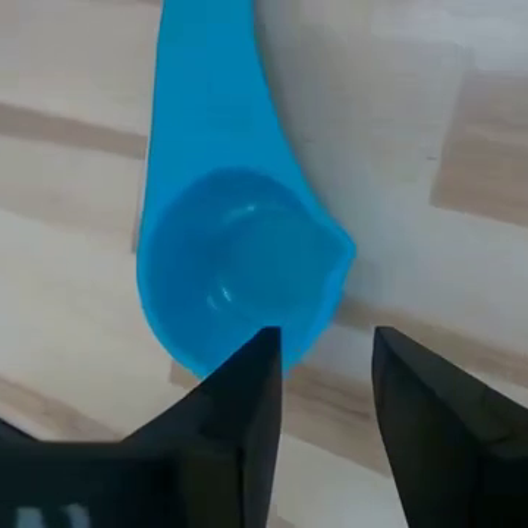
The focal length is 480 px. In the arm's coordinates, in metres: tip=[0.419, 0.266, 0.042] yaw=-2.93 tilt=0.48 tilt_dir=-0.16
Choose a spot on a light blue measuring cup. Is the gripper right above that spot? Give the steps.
Light blue measuring cup: pixel (226, 264)
Spot straight below the gripper: (375, 309)
Offset right in the image: about -0.047 m
Offset up in the image: about 0.012 m
Image right, in the arm's axes = (cos(yaw), sin(yaw)) = (cos(-2.93), sin(-2.93)) = (-0.978, -0.210)
Image up, in the arm's axes = (-sin(yaw), cos(yaw)) = (0.210, -0.978)
Move = offset right * image right + offset up * image up = -0.047 * (-0.978, -0.210) + 0.012 * (0.210, -0.978) = (0.048, -0.002) m
Goal = tip + move = (0.419, 0.266) + (0.048, -0.002) = (0.467, 0.264) m
Distance to move = sqrt(0.048^2 + (-0.002)^2) = 0.048 m
Lined up (within 0.02 m)? 0.048 >= 0.02, so no
